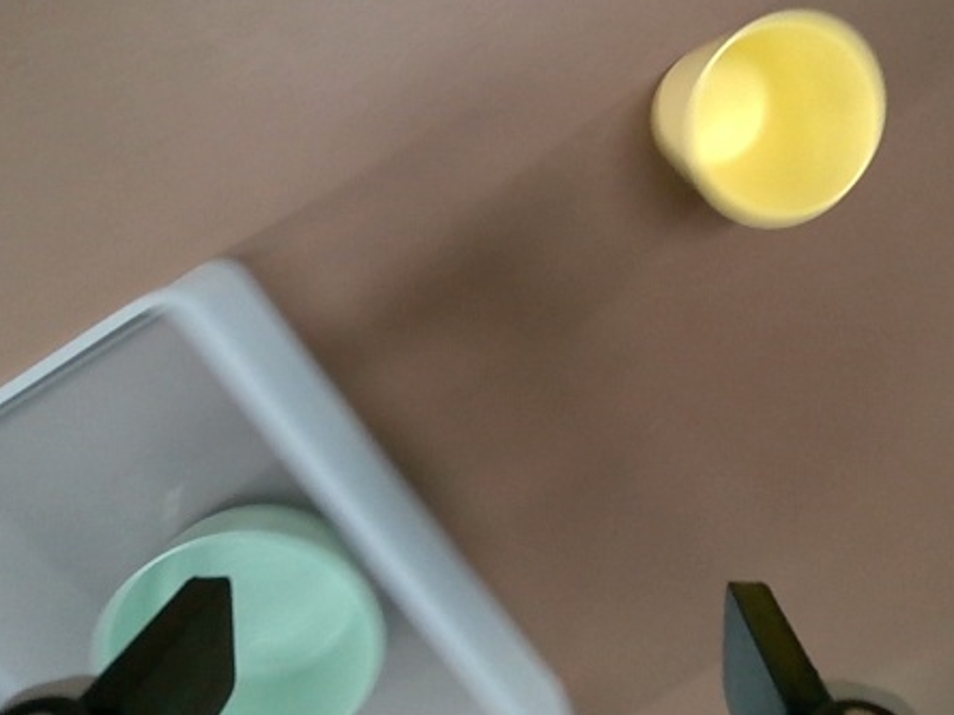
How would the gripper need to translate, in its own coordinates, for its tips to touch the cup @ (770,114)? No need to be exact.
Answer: right by 0.12 metres, up by 0.12 metres, forward by 0.22 metres
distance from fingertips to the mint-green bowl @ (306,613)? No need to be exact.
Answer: 0.29 metres
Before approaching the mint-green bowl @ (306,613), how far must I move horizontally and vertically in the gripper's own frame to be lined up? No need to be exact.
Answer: left by 0.11 metres, down by 0.13 metres
